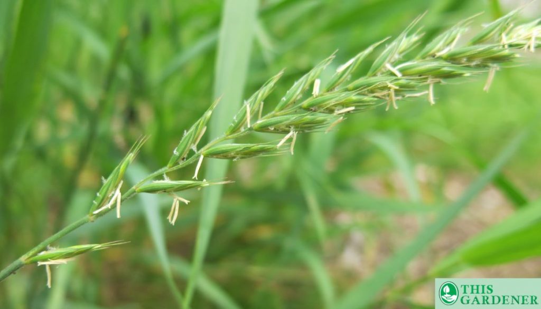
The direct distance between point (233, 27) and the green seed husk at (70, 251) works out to 5.9cm.
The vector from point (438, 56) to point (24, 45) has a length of 7.7cm.
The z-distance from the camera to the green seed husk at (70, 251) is 11.1cm.
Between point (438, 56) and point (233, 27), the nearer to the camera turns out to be point (438, 56).
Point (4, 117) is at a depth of 15.2cm.
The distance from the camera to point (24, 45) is 14.5cm.
